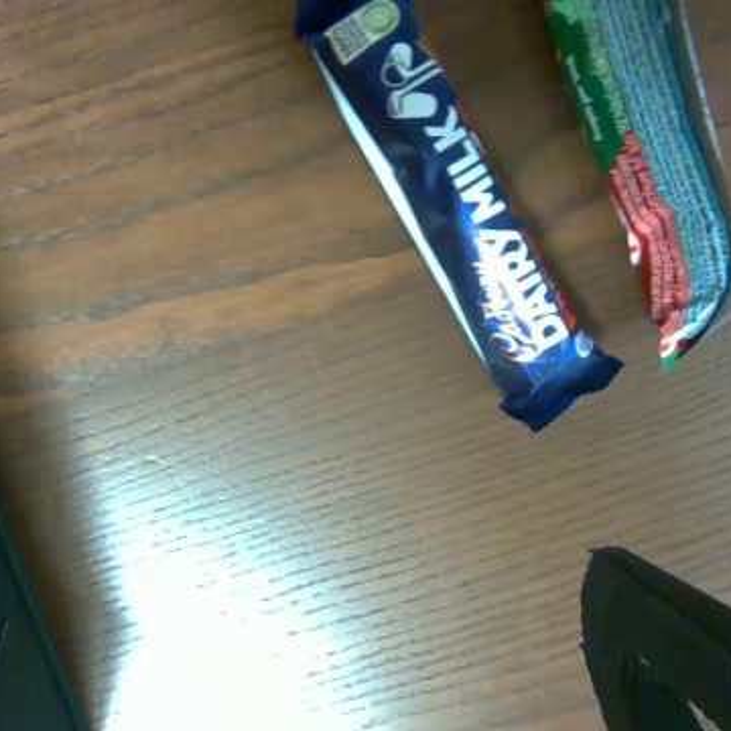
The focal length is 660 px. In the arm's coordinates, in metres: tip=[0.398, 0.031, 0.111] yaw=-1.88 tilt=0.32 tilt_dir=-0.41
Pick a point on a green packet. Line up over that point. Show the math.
Green packet: at (624, 43)
Where the gripper would land: (267, 426)
Error right in the image ≈ 0.096 m
Error up in the image ≈ 0.111 m
Image right, in the arm's axes = (cos(yaw), sin(yaw)) = (cos(-1.88), sin(-1.88)) = (-0.304, -0.953)
Image up, in the arm's axes = (-sin(yaw), cos(yaw)) = (0.953, -0.304)
Move = error right × image right + error up × image up = 0.096 × (-0.304, -0.953) + 0.111 × (0.953, -0.304) = (0.077, -0.125) m
Target = tip + move = (0.398, 0.031) + (0.077, -0.125) = (0.475, -0.094) m
Distance to move = √(0.077² + (-0.125)²) = 0.147 m
Already lined up (within 0.02 m)? 0.147 ≥ 0.02, so no
